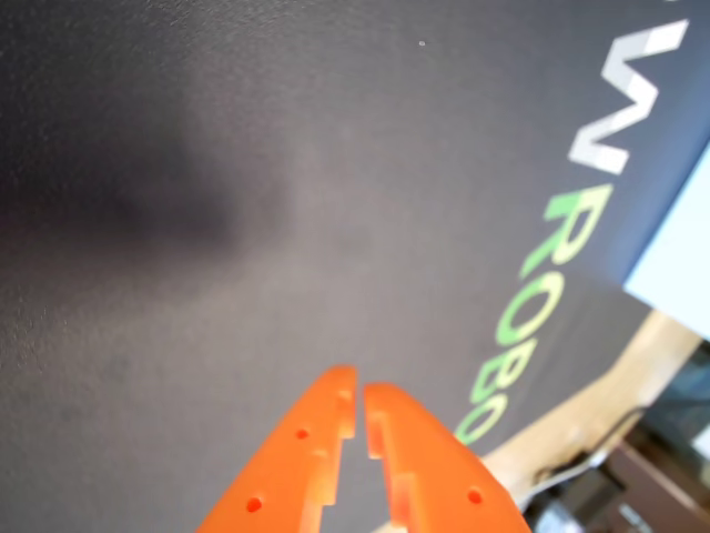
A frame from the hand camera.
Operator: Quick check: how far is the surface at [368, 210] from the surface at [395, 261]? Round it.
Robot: 4 cm
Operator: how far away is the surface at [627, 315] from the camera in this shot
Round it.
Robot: 42 cm
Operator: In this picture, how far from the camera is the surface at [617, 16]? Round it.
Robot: 16 cm
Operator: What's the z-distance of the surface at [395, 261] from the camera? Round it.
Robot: 16 cm
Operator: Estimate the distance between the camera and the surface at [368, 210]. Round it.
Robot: 14 cm
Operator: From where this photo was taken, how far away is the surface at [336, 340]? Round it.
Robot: 17 cm
